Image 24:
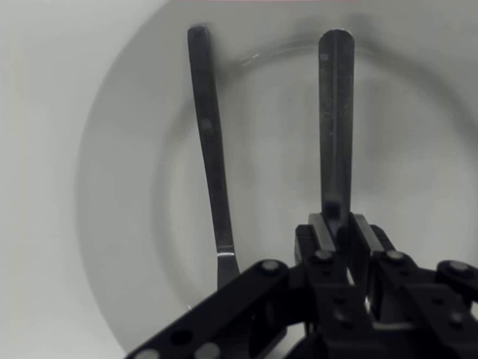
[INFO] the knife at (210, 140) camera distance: 19 centimeters
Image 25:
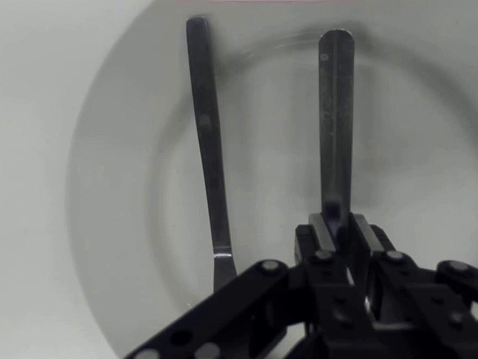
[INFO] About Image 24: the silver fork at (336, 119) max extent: 9 centimeters
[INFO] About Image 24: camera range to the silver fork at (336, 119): 16 centimeters
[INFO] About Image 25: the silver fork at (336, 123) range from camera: 16 centimeters
